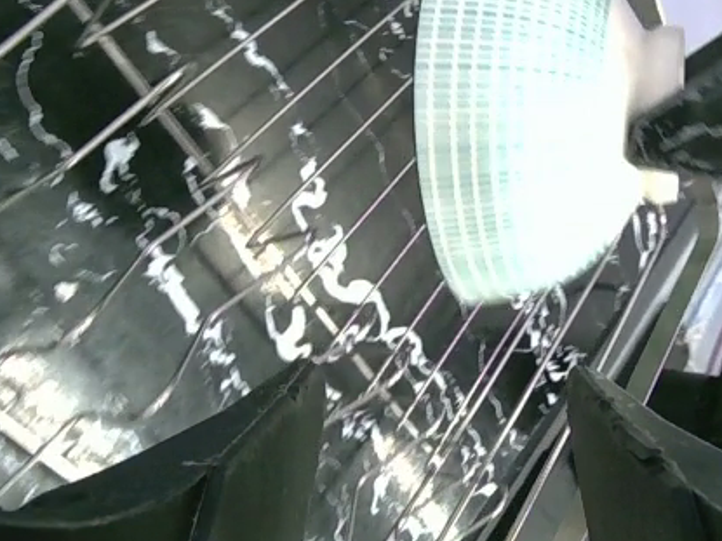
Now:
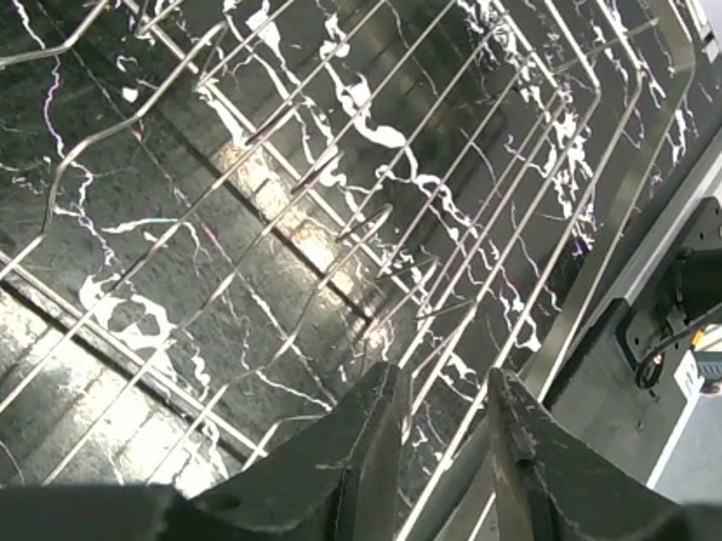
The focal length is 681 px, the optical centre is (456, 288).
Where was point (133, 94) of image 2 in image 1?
[67, 290]
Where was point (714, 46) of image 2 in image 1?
hidden
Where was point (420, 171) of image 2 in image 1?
[390, 326]
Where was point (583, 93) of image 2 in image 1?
hidden
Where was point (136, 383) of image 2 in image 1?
out of view
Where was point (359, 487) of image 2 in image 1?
on the gripper
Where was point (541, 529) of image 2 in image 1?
on the gripper
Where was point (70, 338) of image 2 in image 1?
out of view
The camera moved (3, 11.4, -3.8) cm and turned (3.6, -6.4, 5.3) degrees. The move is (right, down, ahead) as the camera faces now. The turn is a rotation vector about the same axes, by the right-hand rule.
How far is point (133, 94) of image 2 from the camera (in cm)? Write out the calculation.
Same point in image 1: (67, 290)
Lens distortion: small
With the camera's turn undone = (67, 290) rotated by (-3.6, 6.4, -5.3) degrees = (165, 362)
Disparity in y = 362 − 94 = 268 px
Pixels from centre = 362 − 288 = 74 px
Depth = (focal length × move down − pixels from centre × move ahead) / disparity = (681 × 11.4 − 74 × (-3.8)) / 268 = (7763.4 − (-281.2)) / 268 = 8044.6 / 268 = 30.0 cm
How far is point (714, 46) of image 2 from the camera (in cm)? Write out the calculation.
Same point in image 1: hidden, so can't triangulate
Depth by eye ≈ 70.4 cm
